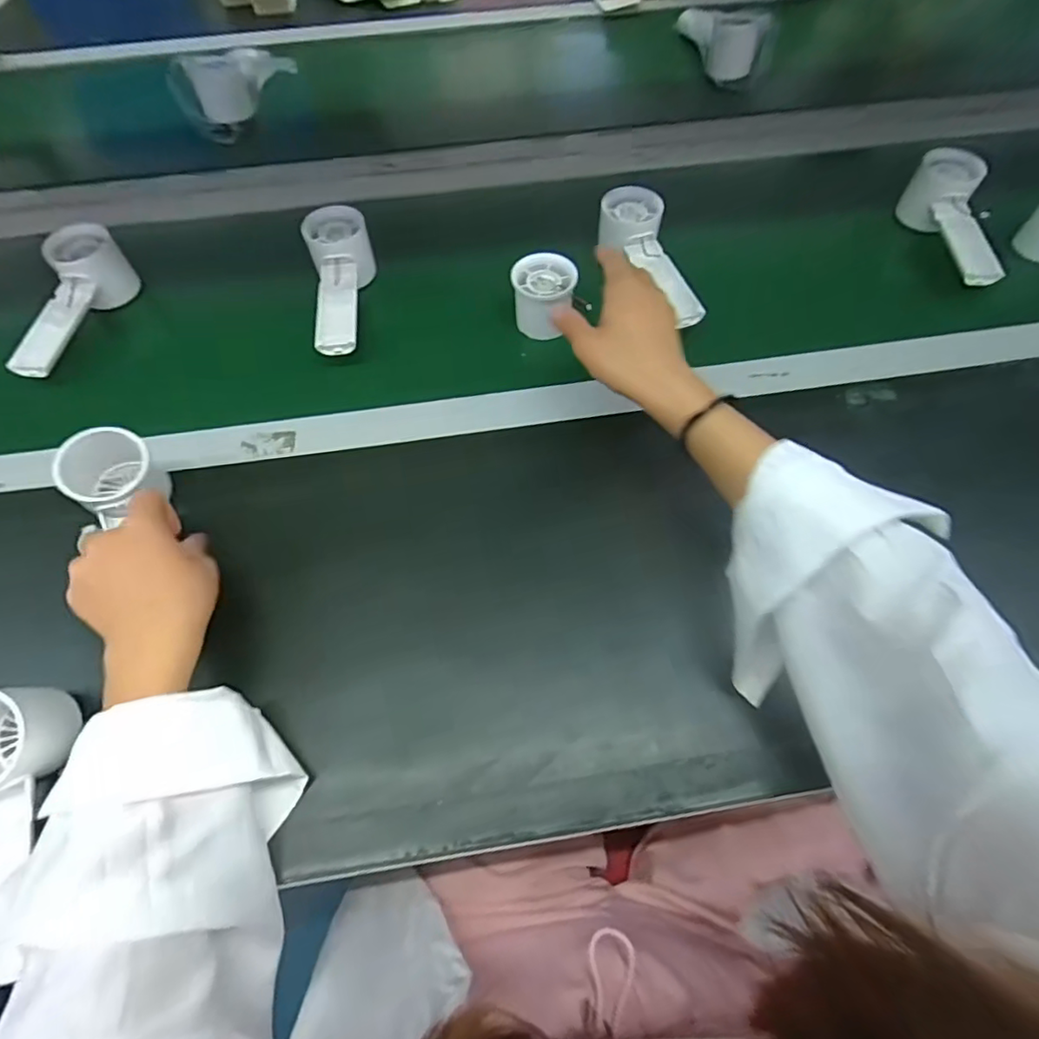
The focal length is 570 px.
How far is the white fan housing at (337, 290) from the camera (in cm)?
53.5
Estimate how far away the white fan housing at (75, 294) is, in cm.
52.3
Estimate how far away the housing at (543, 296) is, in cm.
52.2
